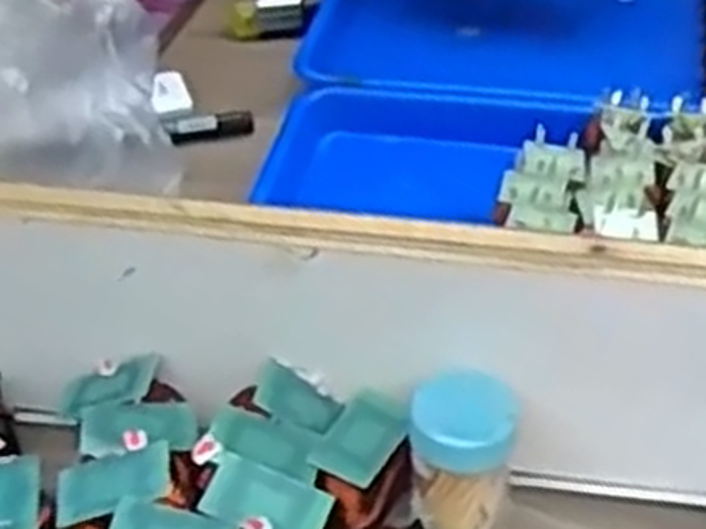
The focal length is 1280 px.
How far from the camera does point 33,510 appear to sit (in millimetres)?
553

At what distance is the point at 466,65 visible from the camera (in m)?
0.931

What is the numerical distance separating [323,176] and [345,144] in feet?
0.120

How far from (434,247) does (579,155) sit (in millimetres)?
239

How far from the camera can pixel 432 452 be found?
54.6cm

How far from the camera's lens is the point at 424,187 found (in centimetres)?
87.0

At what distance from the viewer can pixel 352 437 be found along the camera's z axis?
562 millimetres

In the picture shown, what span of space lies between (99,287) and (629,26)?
21.99 inches

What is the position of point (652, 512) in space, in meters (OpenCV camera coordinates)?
(0.136, 0.113, 0.584)

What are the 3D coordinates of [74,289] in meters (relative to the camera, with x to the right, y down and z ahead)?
(-0.131, 0.012, 0.606)

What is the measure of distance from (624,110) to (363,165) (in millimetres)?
173

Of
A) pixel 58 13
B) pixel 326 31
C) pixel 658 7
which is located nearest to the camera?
pixel 58 13

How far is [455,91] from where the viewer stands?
2.953 feet

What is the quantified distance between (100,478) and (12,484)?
0.043m

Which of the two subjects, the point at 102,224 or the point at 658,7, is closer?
the point at 102,224

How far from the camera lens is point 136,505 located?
0.530 metres

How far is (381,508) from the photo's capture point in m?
0.584

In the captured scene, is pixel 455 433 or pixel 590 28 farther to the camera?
pixel 590 28

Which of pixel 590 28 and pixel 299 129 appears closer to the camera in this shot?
pixel 299 129

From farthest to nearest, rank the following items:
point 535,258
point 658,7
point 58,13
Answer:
point 658,7 → point 58,13 → point 535,258

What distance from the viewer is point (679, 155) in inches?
29.57

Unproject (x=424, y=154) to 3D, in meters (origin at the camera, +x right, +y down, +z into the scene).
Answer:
(0.049, -0.075, 0.879)

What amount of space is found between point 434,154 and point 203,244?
0.352m
